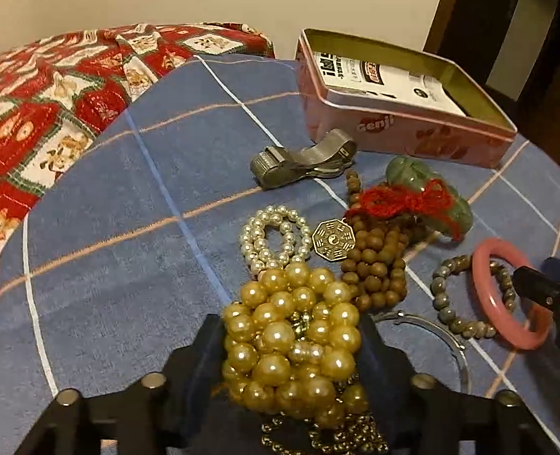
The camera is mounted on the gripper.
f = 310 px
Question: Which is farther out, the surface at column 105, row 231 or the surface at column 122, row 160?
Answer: the surface at column 122, row 160

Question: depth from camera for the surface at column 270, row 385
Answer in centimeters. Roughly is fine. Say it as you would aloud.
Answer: nine centimetres

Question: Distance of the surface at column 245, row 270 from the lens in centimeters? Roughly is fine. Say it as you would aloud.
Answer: fifteen centimetres

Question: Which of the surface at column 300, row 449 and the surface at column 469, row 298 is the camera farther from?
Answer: the surface at column 469, row 298

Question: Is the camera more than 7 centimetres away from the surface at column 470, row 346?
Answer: yes

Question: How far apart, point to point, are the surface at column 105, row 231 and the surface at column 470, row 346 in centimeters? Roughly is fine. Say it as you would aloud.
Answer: twenty centimetres

